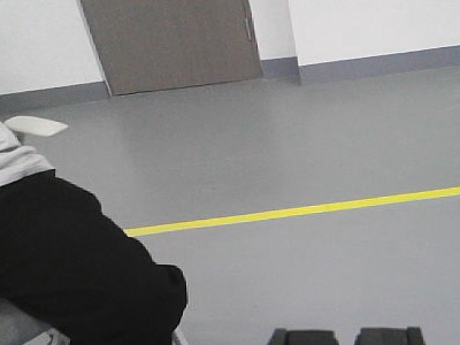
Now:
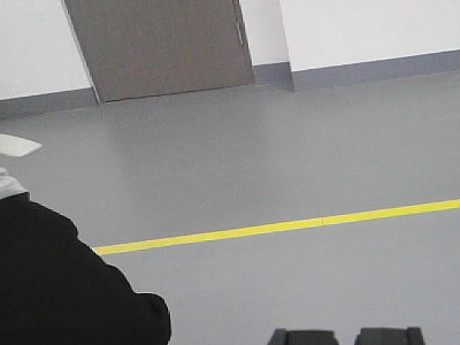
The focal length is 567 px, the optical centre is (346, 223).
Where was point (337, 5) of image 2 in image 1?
[343, 1]
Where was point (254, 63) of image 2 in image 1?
[262, 58]
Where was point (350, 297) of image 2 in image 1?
[354, 277]
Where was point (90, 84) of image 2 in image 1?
[102, 78]
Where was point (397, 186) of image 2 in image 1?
[400, 175]
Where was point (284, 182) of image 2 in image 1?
[291, 171]
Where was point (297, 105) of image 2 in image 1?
[303, 98]
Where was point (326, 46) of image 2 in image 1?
[332, 41]
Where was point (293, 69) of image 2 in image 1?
[301, 63]
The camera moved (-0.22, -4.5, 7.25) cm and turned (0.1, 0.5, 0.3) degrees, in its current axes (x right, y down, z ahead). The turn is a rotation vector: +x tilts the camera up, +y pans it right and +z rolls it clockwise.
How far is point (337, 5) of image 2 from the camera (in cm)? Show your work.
In image 1: (343, 1)
Lens distortion: small
Corrected for the turn = (343, 1) rotated by (-0.1, -0.5, -0.3) degrees = (337, 2)
Disparity in y = 2 − 5 = -3 px, too small to triangulate
Depth by eye ≈ 289.5 cm
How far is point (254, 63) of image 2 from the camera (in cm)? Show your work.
In image 1: (262, 58)
Lens distortion: small
Corrected for the turn = (262, 58) rotated by (-0.1, -0.5, -0.3) degrees = (256, 59)
Disparity in y = 59 − 63 = -4 px, too small to triangulate
Depth by eye ≈ 327.4 cm
